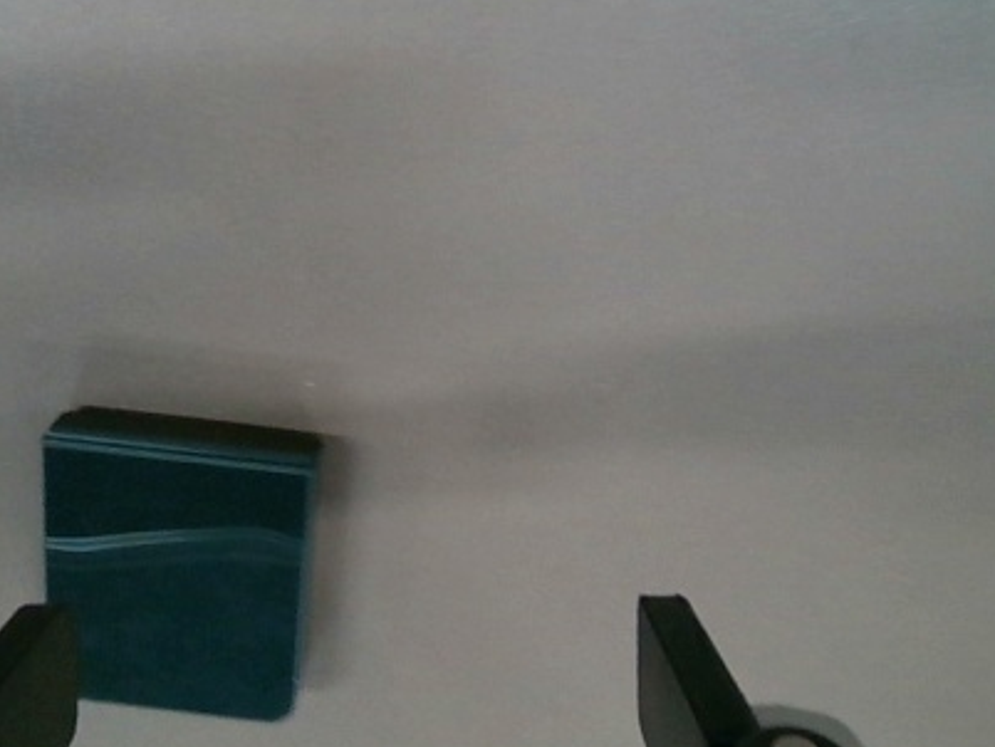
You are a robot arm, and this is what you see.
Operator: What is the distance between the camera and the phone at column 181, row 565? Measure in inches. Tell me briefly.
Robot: The camera is 9.9 inches from the phone at column 181, row 565.
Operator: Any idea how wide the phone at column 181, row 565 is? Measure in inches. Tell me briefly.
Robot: About 2.7 inches.
